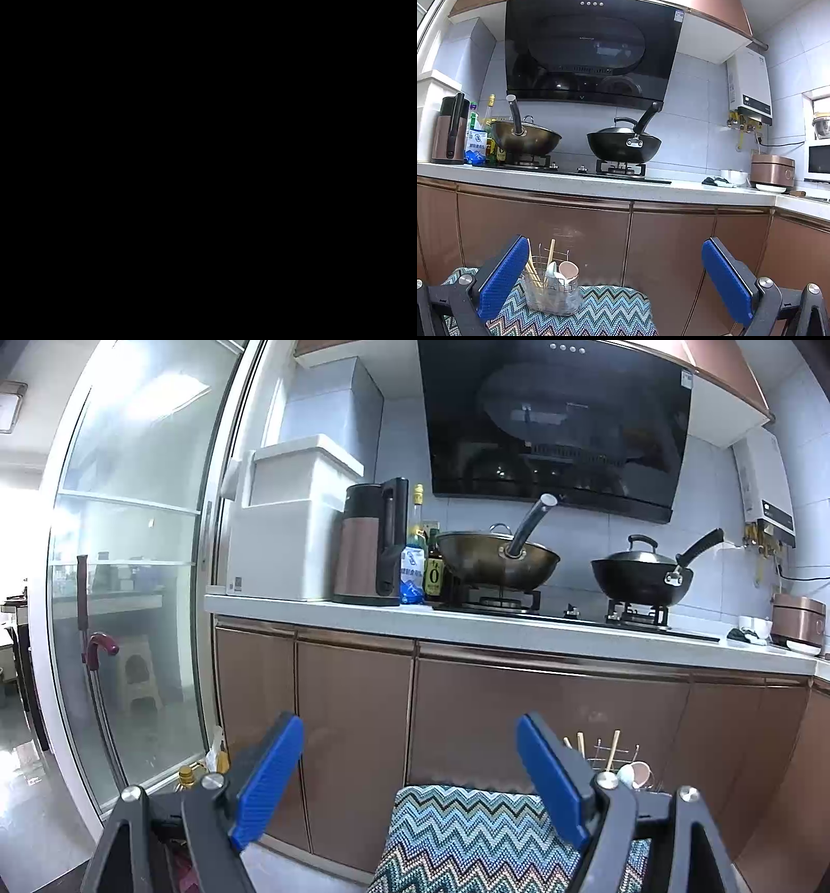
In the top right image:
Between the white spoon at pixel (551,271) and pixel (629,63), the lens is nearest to the white spoon at pixel (551,271).
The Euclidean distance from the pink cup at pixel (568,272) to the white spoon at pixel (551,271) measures 1.9 inches.
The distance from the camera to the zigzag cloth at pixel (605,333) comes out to 13.9 inches.
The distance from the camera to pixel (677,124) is 47.1 inches.
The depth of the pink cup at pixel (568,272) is 16.7 inches.
